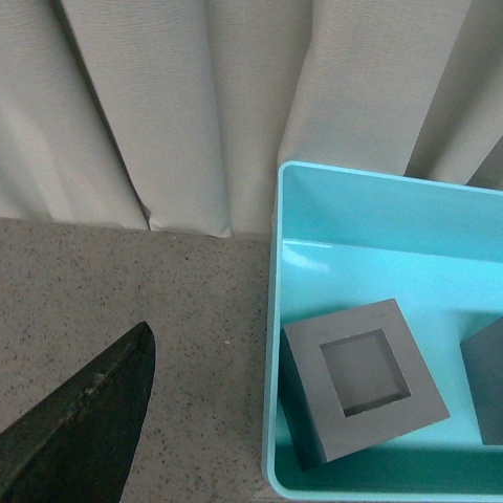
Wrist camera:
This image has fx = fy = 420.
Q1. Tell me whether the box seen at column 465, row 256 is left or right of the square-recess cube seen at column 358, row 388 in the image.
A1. right

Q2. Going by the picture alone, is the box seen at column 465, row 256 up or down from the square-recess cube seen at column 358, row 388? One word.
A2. up

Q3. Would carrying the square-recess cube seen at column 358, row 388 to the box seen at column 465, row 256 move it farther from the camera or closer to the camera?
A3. farther

